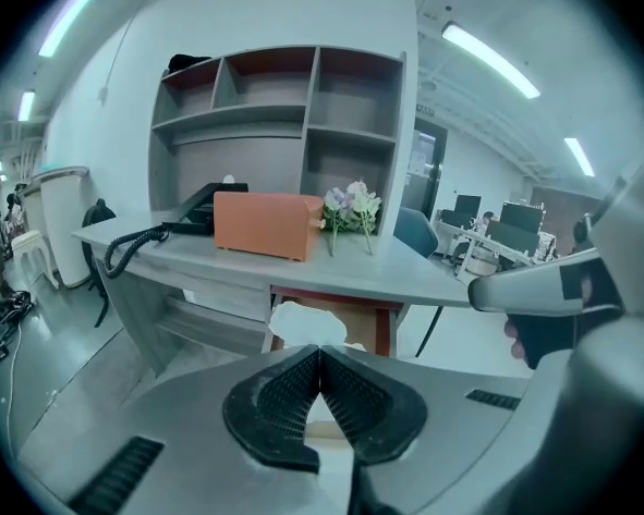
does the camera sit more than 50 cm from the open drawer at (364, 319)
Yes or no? No
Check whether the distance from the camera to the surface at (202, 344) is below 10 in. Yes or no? No
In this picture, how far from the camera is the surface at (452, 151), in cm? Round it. 239
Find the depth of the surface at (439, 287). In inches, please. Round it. 8
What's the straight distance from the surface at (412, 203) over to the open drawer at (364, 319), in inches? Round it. 133
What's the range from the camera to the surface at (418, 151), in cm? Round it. 256
